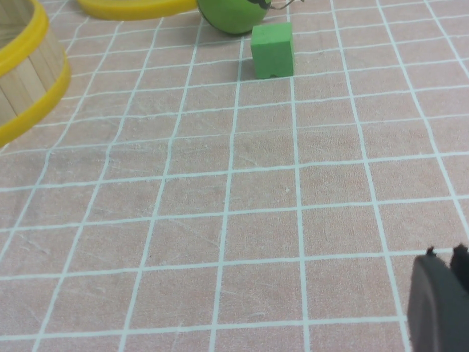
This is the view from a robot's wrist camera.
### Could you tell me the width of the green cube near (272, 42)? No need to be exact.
4 centimetres

